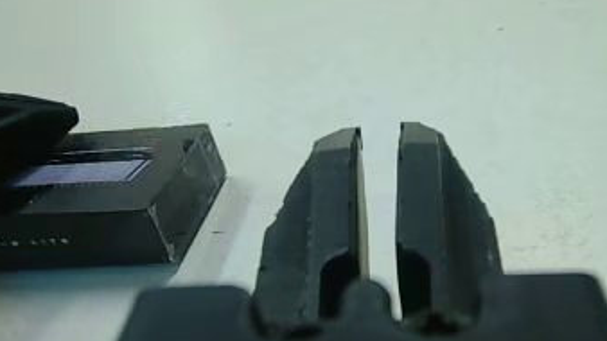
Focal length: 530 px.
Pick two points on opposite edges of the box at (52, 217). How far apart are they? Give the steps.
Actual size ≈ 4.4 cm
Edges: (48, 156), (57, 267)
Size in pixels = √((57 - 48)² + (267 - 156)²) = 111 px
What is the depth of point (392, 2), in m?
0.35
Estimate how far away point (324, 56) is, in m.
0.31
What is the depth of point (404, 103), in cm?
25.2
